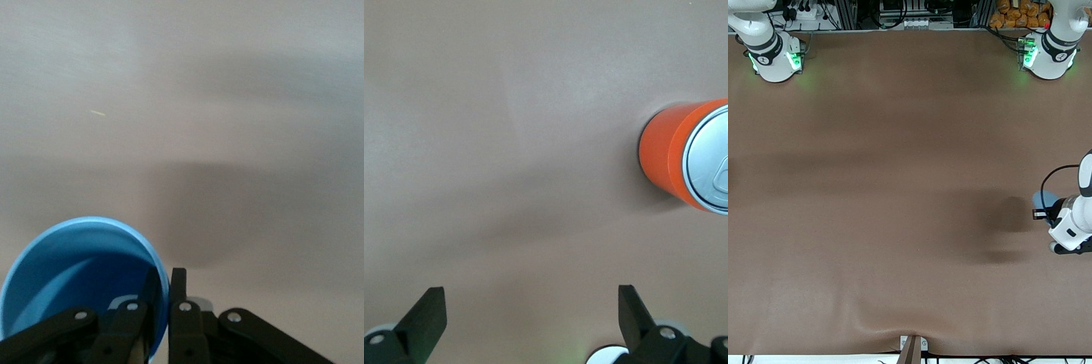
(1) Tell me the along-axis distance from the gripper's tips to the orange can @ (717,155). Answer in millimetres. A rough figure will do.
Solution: 258 millimeters
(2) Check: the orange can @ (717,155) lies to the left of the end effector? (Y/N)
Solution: N
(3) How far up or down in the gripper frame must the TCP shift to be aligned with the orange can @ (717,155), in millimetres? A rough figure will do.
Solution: Up 69 millimeters
